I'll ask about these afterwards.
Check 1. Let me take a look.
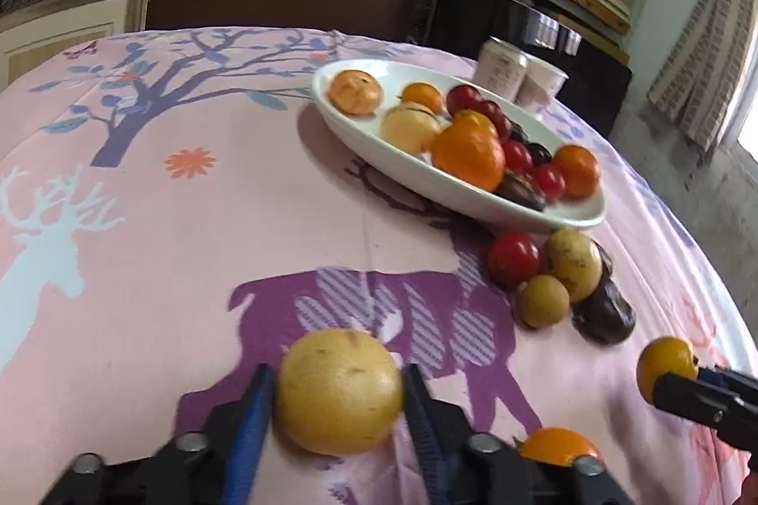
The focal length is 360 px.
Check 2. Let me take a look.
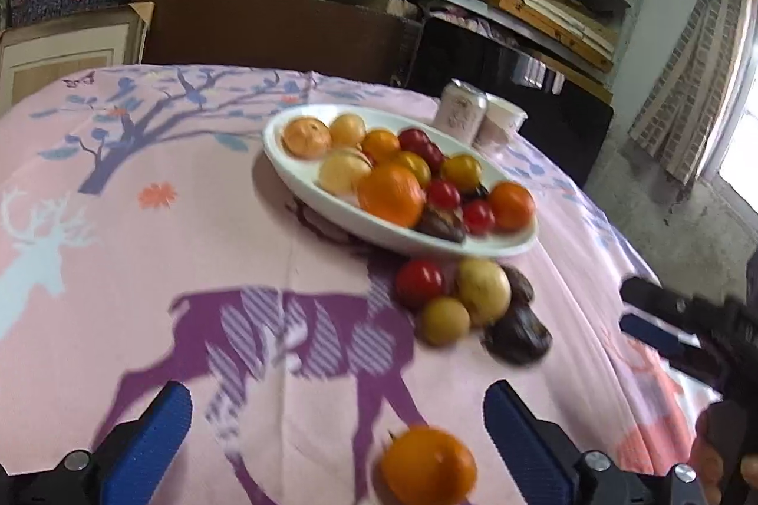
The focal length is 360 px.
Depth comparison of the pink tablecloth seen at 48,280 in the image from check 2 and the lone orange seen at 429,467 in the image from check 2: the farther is the pink tablecloth.
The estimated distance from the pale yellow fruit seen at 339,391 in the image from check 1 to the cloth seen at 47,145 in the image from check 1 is 27.2 cm.
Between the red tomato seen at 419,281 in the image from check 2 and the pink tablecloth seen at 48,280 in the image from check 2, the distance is 22.4 cm.
